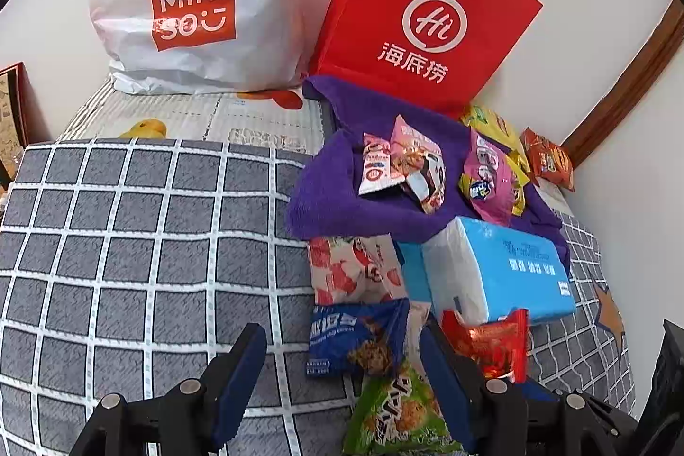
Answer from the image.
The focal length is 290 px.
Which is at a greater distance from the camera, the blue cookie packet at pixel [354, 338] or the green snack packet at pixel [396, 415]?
The blue cookie packet

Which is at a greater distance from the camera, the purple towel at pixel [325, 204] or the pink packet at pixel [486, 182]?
The pink packet

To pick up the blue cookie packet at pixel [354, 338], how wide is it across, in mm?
59 mm

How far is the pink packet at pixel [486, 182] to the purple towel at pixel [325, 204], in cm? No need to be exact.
20 cm

